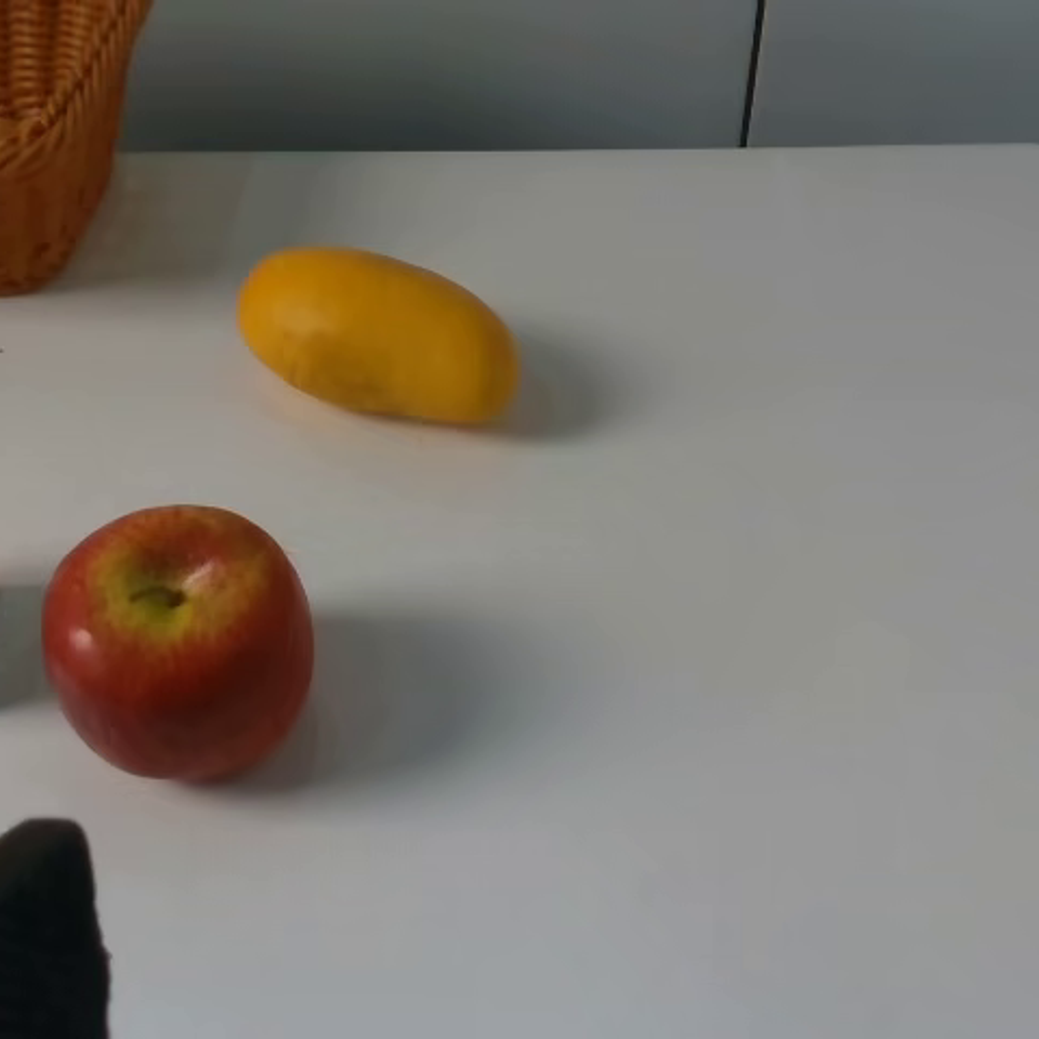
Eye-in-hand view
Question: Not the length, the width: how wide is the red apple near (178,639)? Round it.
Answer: 7 cm

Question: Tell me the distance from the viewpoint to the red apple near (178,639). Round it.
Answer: 37 cm

